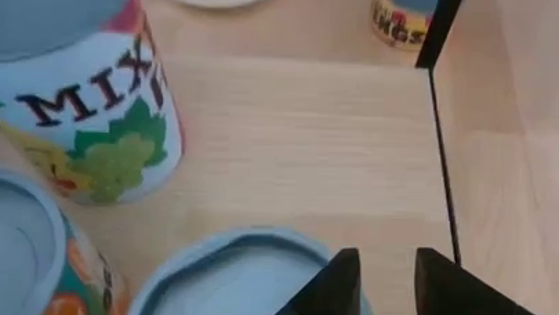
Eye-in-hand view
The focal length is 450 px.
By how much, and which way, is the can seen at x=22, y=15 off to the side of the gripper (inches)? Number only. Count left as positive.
+4.2

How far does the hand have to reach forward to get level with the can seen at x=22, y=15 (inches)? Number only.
1.9

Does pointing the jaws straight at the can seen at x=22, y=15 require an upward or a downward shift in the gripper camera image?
up

